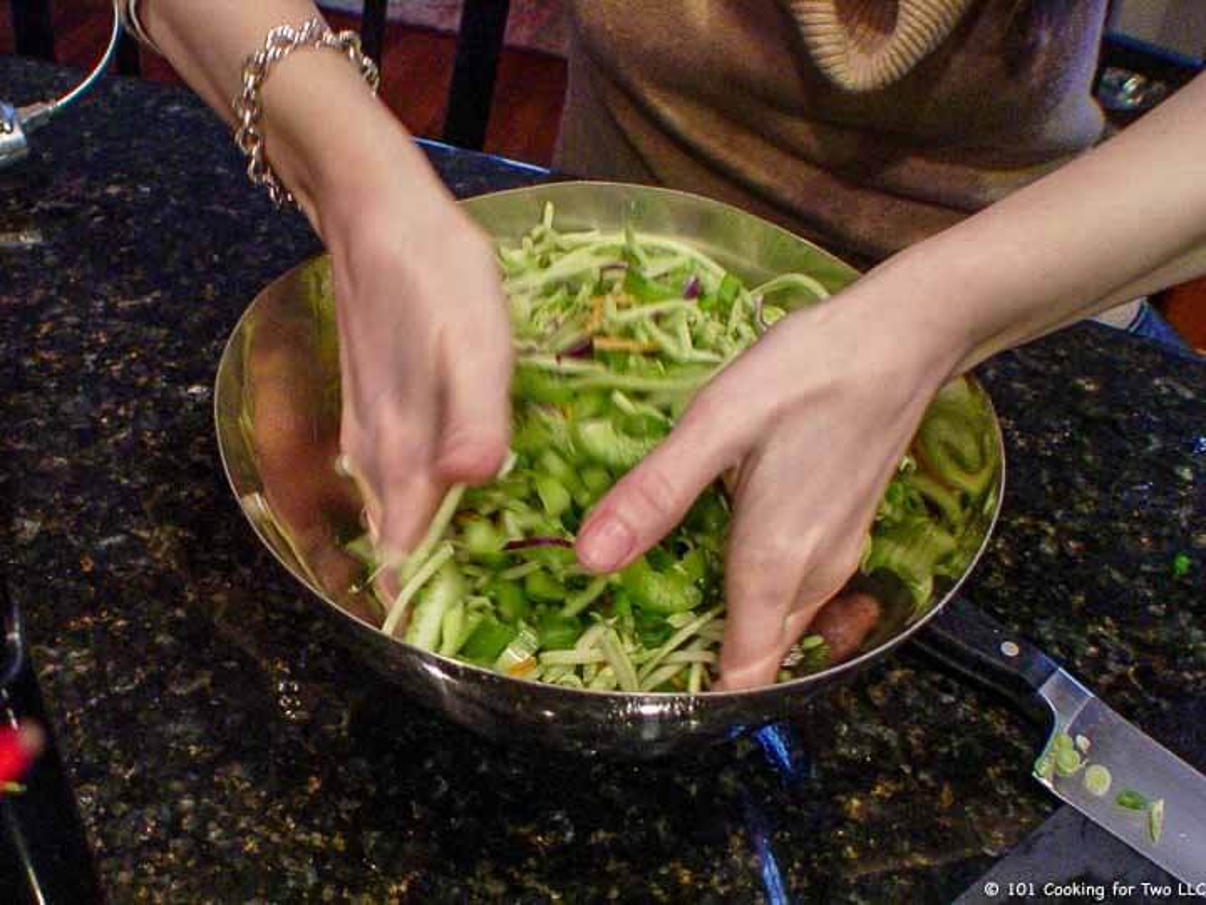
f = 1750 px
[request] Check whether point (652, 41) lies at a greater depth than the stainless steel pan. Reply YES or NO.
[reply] YES
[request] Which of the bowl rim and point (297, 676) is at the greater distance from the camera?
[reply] point (297, 676)
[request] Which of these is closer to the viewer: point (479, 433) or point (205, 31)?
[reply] point (479, 433)
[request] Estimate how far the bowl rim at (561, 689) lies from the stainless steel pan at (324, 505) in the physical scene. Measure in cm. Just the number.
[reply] 20.7
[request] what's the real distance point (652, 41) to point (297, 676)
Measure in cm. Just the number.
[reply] 46.8
